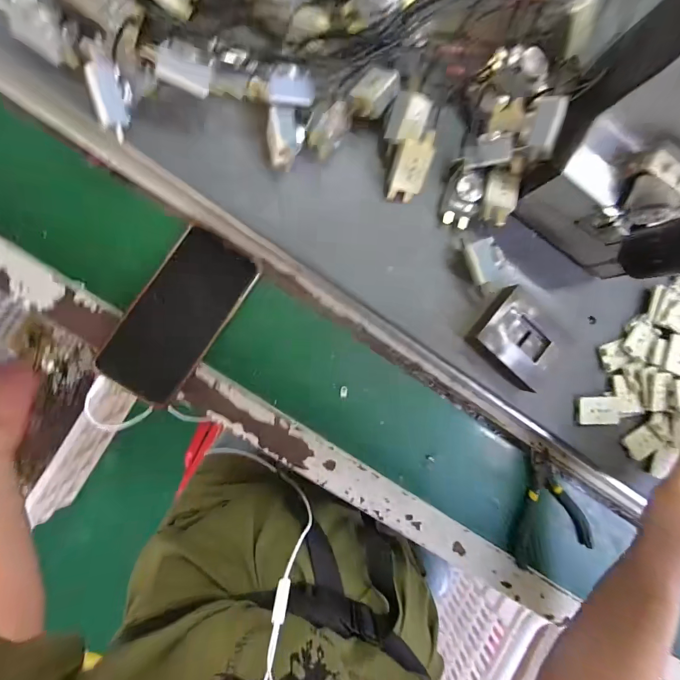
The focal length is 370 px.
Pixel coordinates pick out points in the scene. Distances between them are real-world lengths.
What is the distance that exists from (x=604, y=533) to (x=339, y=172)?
476mm

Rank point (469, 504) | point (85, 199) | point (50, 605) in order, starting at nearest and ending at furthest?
point (85, 199) < point (469, 504) < point (50, 605)

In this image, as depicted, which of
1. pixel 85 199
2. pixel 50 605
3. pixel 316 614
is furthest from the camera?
pixel 50 605

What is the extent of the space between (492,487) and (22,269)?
50.6cm

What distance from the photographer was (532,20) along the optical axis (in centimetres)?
32.9

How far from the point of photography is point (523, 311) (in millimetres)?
341

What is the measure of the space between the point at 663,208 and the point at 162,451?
137.6 centimetres

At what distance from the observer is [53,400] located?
68.3 centimetres

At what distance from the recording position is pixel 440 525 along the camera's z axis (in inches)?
15.36

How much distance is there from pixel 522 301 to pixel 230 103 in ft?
1.017

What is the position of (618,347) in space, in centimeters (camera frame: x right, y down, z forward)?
(27.7, 0.7, 37.5)

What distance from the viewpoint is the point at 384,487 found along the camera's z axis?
0.385 metres

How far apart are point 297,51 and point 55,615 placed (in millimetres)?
1436

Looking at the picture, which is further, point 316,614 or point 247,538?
point 247,538

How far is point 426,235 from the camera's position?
353 mm

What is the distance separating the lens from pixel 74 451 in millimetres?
755

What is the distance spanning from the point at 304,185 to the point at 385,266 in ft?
0.342

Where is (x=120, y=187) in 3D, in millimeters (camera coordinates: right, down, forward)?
(-218, -152, 371)

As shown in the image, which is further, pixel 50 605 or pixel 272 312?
pixel 50 605

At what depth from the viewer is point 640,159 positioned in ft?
0.908

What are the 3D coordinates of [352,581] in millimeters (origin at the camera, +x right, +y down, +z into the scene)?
(11, 223, 346)

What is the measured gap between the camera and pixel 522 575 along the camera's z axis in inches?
15.77

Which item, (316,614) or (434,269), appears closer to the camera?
(316,614)
